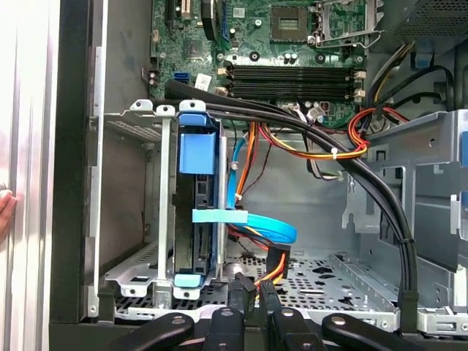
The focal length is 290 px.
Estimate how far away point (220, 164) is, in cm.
20.3
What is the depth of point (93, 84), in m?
0.18
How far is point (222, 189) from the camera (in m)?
0.20
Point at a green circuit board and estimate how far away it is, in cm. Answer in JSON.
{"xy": [183, 49], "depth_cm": 33.5}
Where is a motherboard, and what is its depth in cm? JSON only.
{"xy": [244, 49], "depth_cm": 33.2}
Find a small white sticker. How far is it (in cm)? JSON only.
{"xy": [203, 80], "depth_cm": 26.4}
